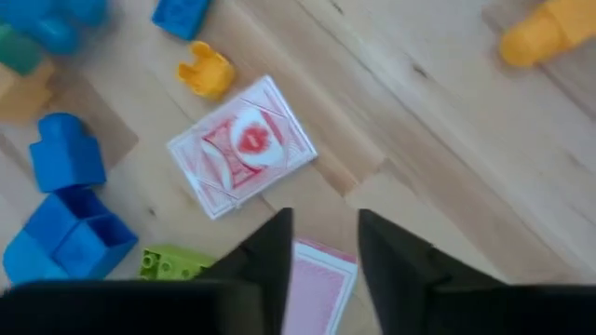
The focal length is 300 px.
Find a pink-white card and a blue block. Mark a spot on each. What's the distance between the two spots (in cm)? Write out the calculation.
Pink-white card: pixel (245, 147), depth ≈ 21.4 cm
Blue block: pixel (65, 154), depth ≈ 22.2 cm
Offset in the image plane ≈ 13.5 cm
Depth offset = 22.2 − 21.4 = 0.8 cm
Distance = √(offset in the image plane² + depth offset²) = √(13.5² + 0.8²) = 13.5 cm
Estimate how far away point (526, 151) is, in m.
0.206
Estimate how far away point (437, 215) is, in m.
0.215
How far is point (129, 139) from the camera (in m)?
0.247
